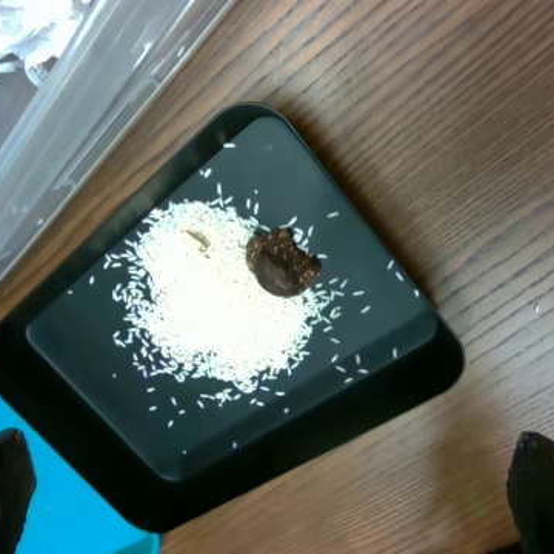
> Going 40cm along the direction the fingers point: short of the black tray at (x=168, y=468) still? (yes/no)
no
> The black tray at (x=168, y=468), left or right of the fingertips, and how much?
left: 7.8cm
